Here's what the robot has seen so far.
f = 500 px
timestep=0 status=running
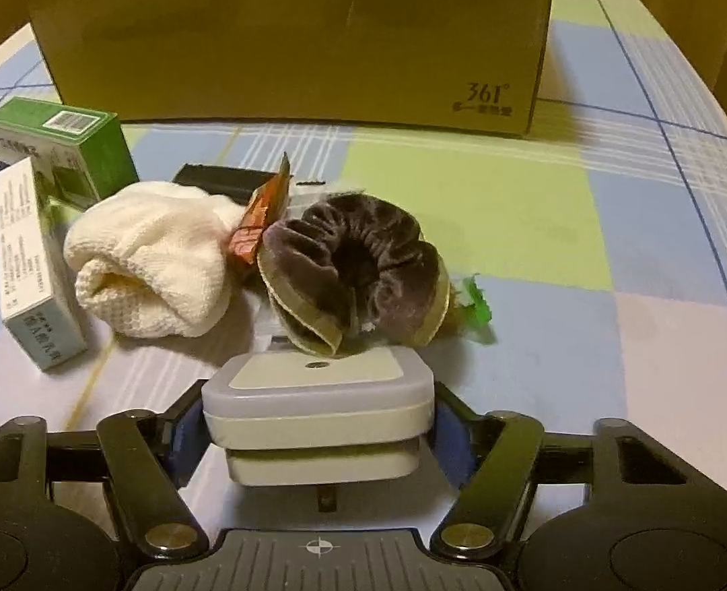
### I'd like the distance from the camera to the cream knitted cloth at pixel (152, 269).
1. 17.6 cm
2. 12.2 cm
1. 17.6 cm

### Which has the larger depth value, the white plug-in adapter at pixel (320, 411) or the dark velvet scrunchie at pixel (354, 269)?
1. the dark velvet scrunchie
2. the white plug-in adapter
1. the dark velvet scrunchie

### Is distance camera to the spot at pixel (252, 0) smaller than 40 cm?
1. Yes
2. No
1. Yes

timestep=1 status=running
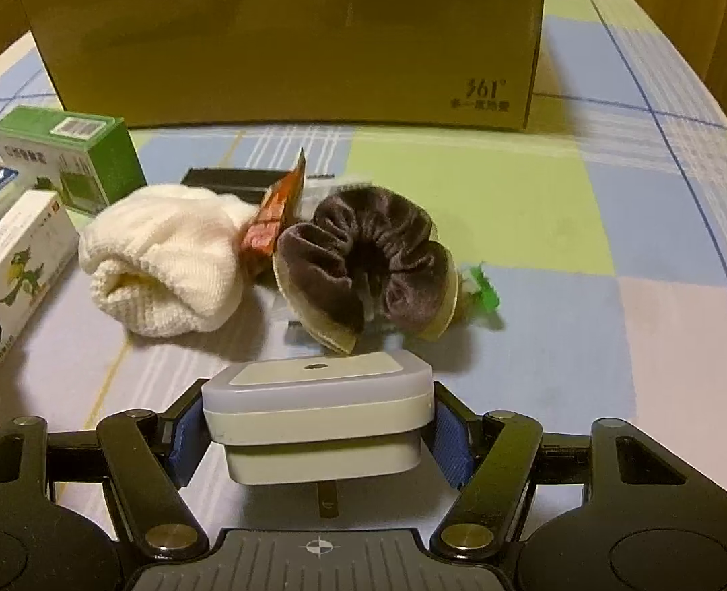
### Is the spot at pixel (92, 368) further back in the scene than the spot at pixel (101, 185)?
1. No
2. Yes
1. No

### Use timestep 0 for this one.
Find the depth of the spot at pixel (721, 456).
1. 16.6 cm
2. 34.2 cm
1. 16.6 cm

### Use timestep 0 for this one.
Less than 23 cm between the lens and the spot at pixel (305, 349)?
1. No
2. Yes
2. Yes

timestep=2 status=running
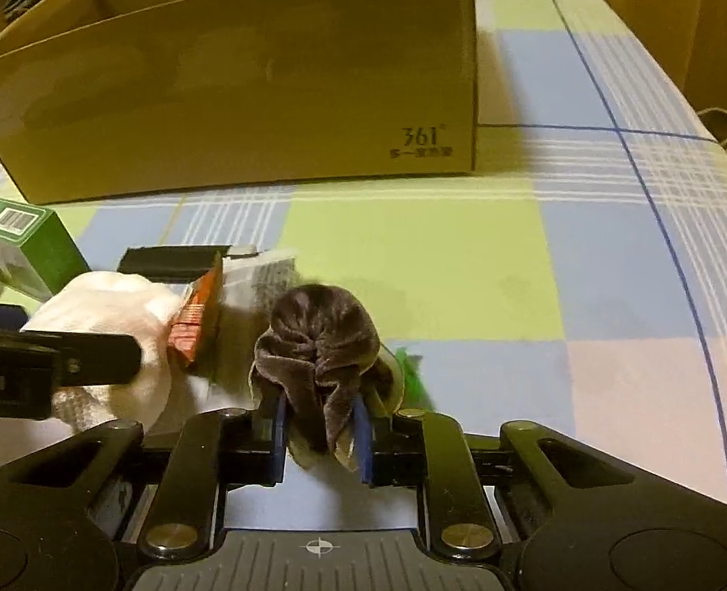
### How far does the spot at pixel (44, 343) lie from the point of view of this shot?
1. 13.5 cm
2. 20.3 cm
1. 13.5 cm

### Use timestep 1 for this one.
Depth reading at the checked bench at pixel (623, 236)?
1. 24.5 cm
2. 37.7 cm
1. 24.5 cm

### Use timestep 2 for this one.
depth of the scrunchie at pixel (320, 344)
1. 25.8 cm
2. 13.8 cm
2. 13.8 cm

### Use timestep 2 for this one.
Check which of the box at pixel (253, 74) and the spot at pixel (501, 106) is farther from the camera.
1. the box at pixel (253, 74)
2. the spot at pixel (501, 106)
2. the spot at pixel (501, 106)

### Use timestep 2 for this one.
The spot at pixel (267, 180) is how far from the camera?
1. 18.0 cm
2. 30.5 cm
2. 30.5 cm

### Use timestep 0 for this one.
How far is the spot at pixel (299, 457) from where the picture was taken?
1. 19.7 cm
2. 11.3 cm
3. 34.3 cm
2. 11.3 cm

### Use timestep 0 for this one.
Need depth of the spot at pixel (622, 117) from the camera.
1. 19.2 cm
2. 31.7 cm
2. 31.7 cm

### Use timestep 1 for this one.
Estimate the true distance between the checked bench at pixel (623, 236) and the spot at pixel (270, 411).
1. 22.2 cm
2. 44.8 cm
1. 22.2 cm

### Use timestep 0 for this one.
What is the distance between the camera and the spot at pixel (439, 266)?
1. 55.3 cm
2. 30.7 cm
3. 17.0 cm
3. 17.0 cm

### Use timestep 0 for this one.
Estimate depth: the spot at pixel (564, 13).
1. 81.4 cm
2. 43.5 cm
2. 43.5 cm

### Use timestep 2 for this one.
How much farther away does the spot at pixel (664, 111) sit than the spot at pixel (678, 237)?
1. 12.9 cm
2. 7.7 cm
2. 7.7 cm

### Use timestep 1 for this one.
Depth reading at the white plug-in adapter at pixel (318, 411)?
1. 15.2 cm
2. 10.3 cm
2. 10.3 cm

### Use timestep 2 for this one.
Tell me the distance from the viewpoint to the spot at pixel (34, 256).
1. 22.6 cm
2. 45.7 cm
1. 22.6 cm

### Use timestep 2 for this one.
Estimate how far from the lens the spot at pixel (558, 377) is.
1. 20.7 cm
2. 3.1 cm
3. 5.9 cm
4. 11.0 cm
1. 20.7 cm

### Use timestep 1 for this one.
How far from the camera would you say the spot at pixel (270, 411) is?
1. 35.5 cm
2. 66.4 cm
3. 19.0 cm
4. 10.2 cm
4. 10.2 cm

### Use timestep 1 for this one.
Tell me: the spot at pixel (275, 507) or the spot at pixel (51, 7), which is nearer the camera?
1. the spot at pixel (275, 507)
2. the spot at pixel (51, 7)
1. the spot at pixel (275, 507)

